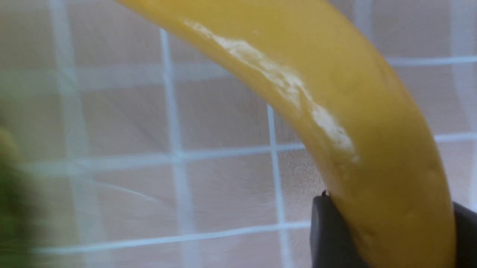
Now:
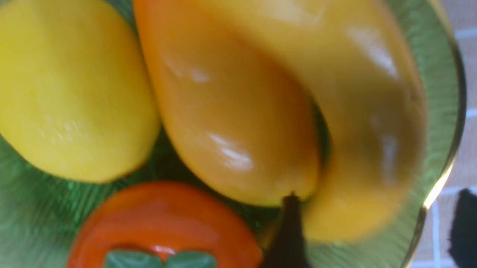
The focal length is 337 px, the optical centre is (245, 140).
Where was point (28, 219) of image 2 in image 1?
out of view
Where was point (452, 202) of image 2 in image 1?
out of view
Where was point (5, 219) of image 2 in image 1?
out of view
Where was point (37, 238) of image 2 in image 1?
out of view
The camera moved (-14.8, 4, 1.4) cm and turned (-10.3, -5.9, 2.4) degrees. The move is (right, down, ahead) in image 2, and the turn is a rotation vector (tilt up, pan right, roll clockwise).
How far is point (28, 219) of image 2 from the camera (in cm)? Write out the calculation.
In image 1: out of view, so can't triangulate
Estimated depth ≈ 19.1 cm
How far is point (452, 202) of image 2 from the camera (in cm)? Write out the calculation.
In image 1: out of view, so can't triangulate
Estimated depth ≈ 18.3 cm
